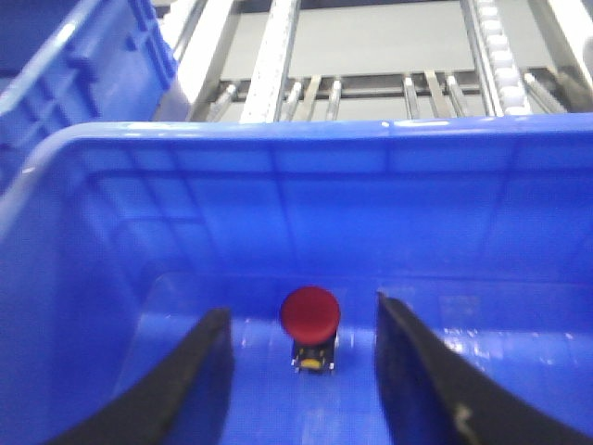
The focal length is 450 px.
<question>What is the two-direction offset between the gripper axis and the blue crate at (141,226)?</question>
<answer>left 11.6 cm, down 5.8 cm</answer>
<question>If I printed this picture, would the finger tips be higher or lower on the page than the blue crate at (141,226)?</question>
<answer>lower</answer>
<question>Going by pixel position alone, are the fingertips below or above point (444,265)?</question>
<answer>below</answer>
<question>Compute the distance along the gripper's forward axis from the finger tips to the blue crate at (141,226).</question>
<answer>21.7 cm</answer>
